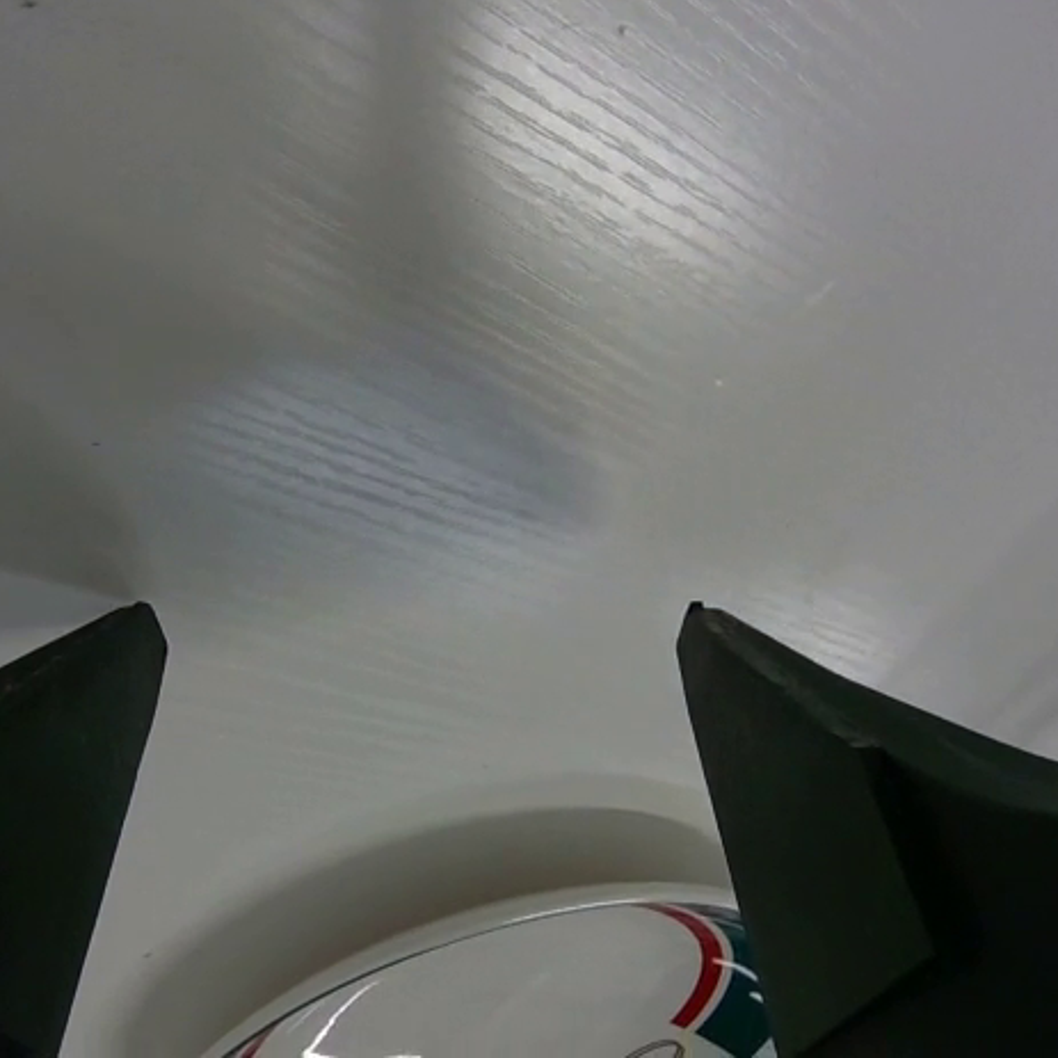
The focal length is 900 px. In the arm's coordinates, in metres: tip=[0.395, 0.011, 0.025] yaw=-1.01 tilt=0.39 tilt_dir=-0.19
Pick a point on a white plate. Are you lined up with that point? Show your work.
White plate: pixel (613, 972)
Going straight down, the gripper lands at: (393, 562)
Error right in the image ≈ 0.063 m
Error up in the image ≈ -0.179 m
Image right, in the arm's axes = (cos(yaw), sin(yaw)) = (cos(-1.01), sin(-1.01)) = (0.532, -0.847)
Image up, in the arm's axes = (-sin(yaw), cos(yaw)) = (0.847, 0.532)
Move = error right · image right + error up · image up = 0.063 · (0.532, -0.847) + (-0.179) · (0.847, 0.532) = (-0.118, -0.149) m
New position = tip + move = (0.395, 0.011) + (-0.118, -0.149) = (0.277, -0.138) m
Length of the move = √((-0.118)² + (-0.149)²) = 0.190 m
Lined up (within 0.02 m)? 0.190 ≥ 0.02, so no
